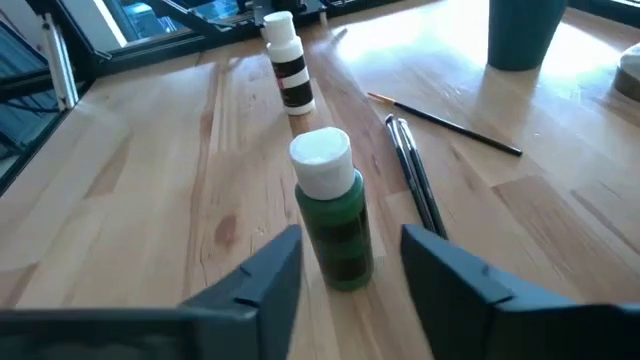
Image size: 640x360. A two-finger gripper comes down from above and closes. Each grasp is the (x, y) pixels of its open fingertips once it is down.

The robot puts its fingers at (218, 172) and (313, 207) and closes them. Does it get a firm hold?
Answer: No

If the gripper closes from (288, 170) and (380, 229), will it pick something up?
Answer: Yes

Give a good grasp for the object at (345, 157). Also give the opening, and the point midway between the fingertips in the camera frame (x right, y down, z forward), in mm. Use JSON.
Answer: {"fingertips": [[277, 199], [385, 191]], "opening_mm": 54, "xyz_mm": [2, 8, 158]}

